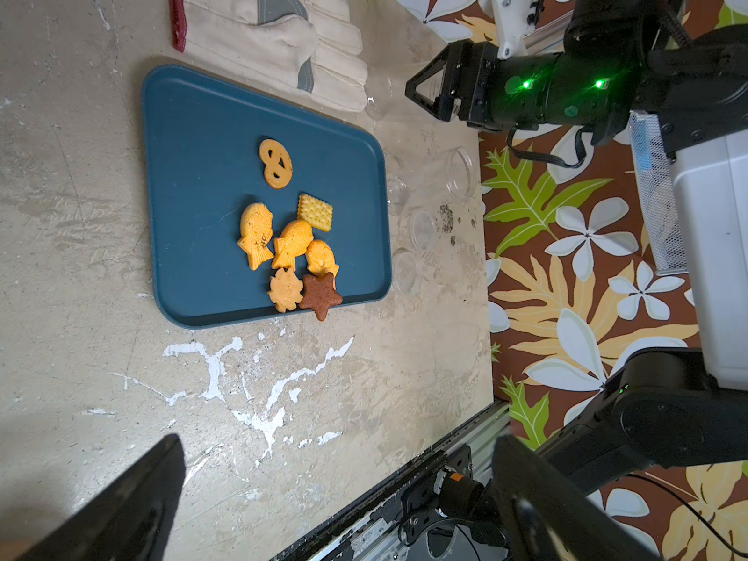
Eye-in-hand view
Is the orange fish-shaped toy biscuit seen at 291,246 within 200 millimeters of the gripper's fingertips by straight-line distance? Answer yes or no.

No.

From the orange fish-shaped toy biscuit, is the blue tray seen at 209,121 down or up in the frame?

Up.

Would the brown star require a move to the left to line up with the stationary gripper? Answer yes or no.

No.

